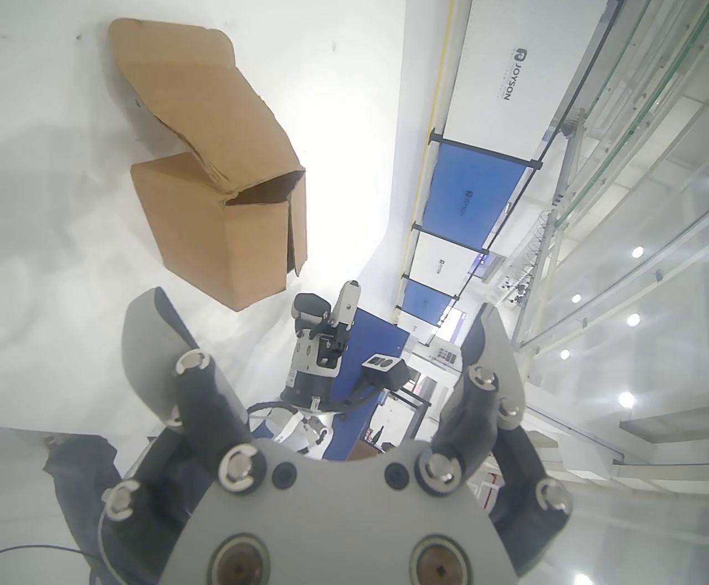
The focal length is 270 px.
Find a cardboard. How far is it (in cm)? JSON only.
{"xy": [225, 206], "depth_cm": 13.9}
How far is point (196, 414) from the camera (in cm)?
7.2
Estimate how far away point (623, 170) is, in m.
4.226
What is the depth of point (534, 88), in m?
2.093
